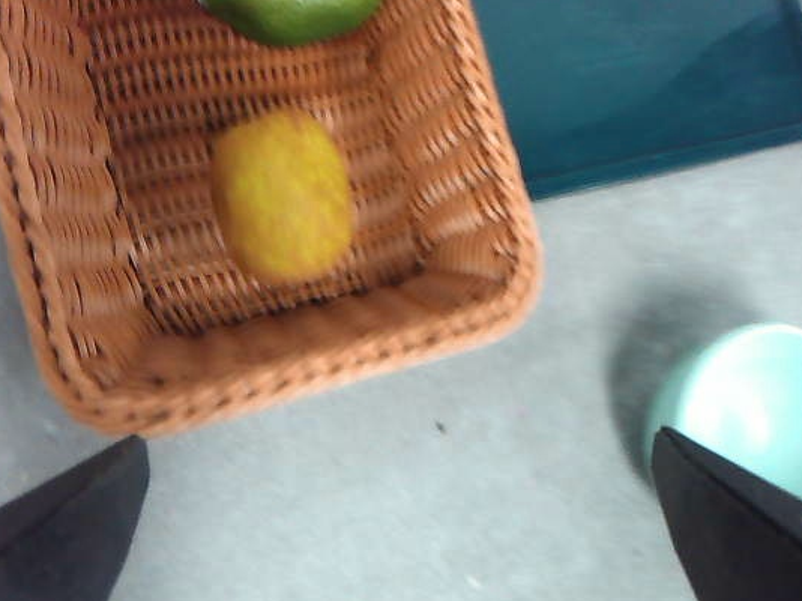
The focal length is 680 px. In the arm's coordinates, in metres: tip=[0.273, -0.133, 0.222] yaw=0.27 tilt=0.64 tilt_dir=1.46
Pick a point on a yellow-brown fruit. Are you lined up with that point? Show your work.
Yellow-brown fruit: pixel (283, 196)
Spot straight below the gripper: (289, 449)
Error right in the image ≈ -0.013 m
Error up in the image ≈ 0.097 m
Image right, in the arm's axes = (cos(yaw), sin(yaw)) = (cos(0.27), sin(0.27)) = (0.964, 0.267)
Image up, in the arm's axes = (-sin(yaw), cos(yaw)) = (-0.267, 0.964)
Move = error right × image right + error up × image up = -0.013 × (0.964, 0.267) + 0.097 × (-0.267, 0.964) = (-0.038, 0.090) m
Target = tip + move = (0.273, -0.133) + (-0.038, 0.090) = (0.235, -0.043) m
Distance to move = √((-0.038)² + 0.090²) = 0.098 m
Lined up (within 0.02 m)? 0.098 ≥ 0.02, so no
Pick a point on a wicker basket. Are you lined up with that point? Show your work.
Wicker basket: pixel (473, 209)
Spot straight below the gripper: (289, 449)
Error right in the image ≈ 0.071 m
Error up in the image ≈ 0.102 m
Image right, in the arm's axes = (cos(yaw), sin(yaw)) = (cos(0.27), sin(0.27)) = (0.964, 0.267)
Image up, in the arm's axes = (-sin(yaw), cos(yaw)) = (-0.267, 0.964)
Move = error right × image right + error up × image up = 0.071 × (0.964, 0.267) + 0.102 × (-0.267, 0.964) = (0.041, 0.117) m
Target = tip + move = (0.273, -0.133) + (0.041, 0.117) = (0.314, -0.016) m
Distance to move = √(0.041² + 0.117²) = 0.124 m
Lined up (within 0.02 m)? 0.124 ≥ 0.02, so no
